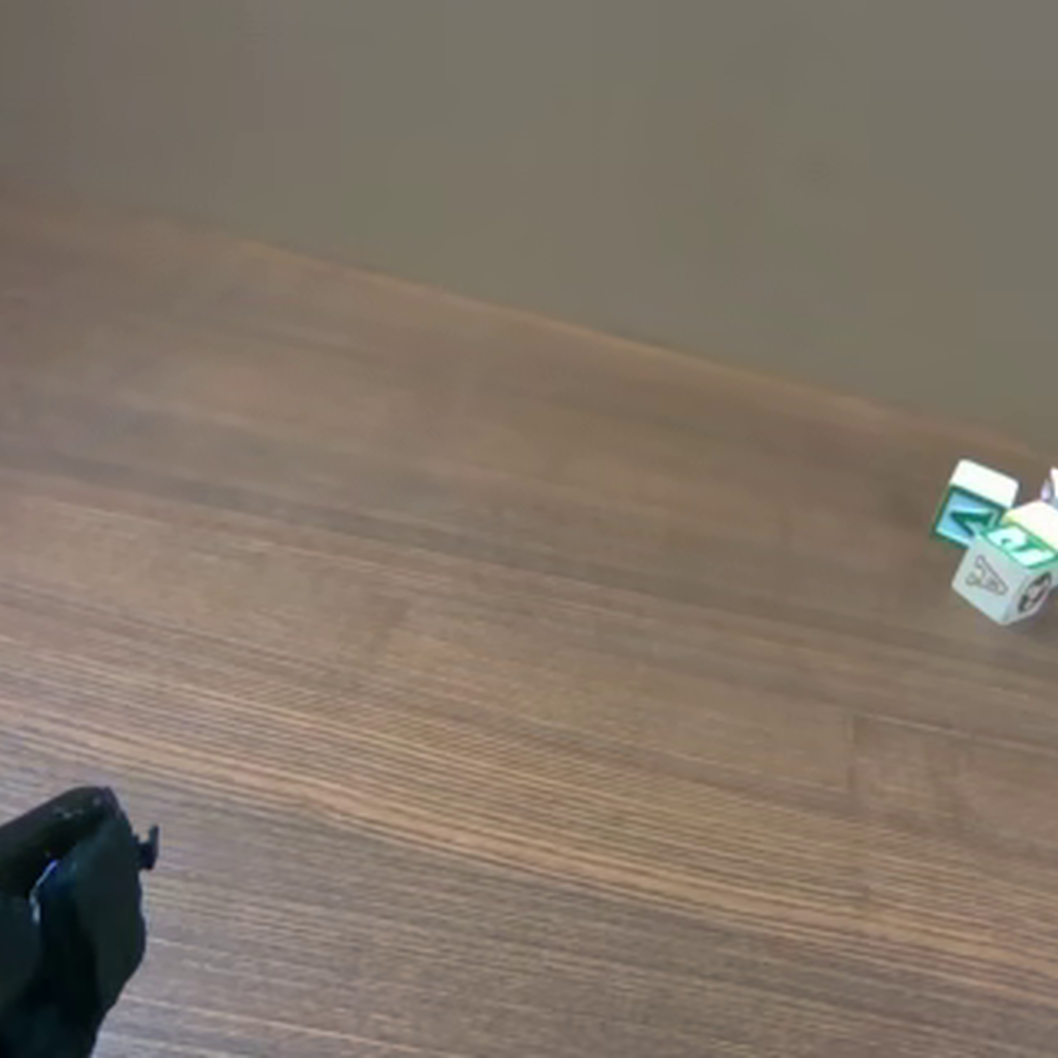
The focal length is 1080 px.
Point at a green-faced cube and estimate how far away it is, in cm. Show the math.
Position in the image: (1006, 576)
Endpoints: (970, 549), (1042, 596)
Apparent size = √((1042 - 970)² + (596 - 549)²) = 86 px
True size ≈ 3.5 cm
Distance from the camera = focal length × true size / apparent size = 1080 × 3.5 / 86 = 44.0 cm
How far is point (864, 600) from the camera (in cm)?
44.8
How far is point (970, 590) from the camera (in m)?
0.47
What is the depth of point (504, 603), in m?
0.39
